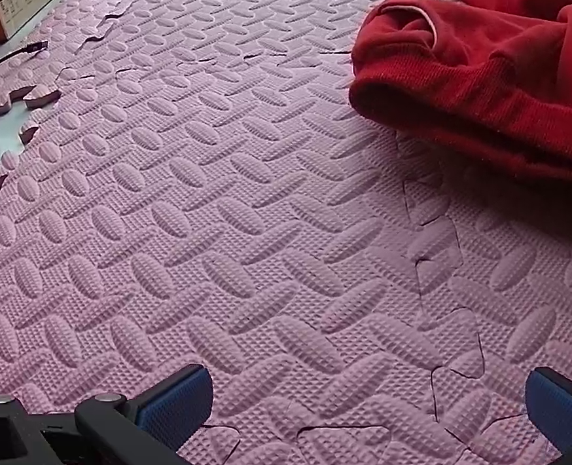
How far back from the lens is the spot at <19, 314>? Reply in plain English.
The distance from the camera to the spot at <19, 314> is 0.220 metres.

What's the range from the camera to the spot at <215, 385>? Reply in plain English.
The z-distance from the camera to the spot at <215, 385> is 0.184 metres.

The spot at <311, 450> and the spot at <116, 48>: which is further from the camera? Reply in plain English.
Measured from the camera, the farther of the spot at <311, 450> and the spot at <116, 48> is the spot at <116, 48>.

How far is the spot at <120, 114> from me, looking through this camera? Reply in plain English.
The spot at <120, 114> has a depth from the camera of 0.329 metres.

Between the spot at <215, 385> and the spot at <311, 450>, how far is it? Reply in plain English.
Going straight from the spot at <311, 450> to the spot at <215, 385> covers 0.046 metres.

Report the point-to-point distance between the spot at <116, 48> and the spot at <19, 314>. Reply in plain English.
The straight-line distance between the spot at <116, 48> and the spot at <19, 314> is 0.285 metres.

